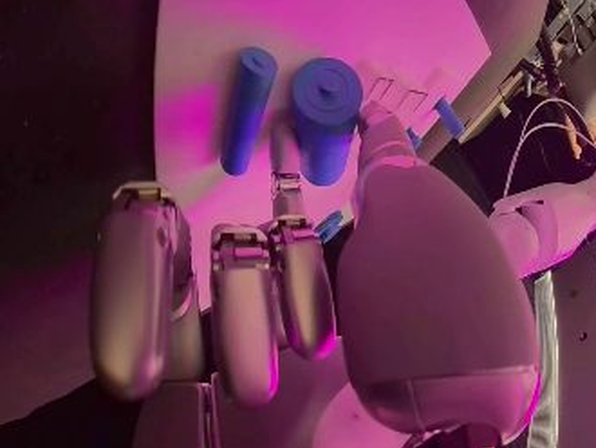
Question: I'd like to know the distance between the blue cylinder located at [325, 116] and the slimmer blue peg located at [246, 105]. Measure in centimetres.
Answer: 3.7 cm

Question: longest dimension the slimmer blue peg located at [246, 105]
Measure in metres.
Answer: 0.046 m

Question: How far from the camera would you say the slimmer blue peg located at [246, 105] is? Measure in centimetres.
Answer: 8.3 cm

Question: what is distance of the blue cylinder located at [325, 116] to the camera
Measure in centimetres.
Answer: 10.7 cm

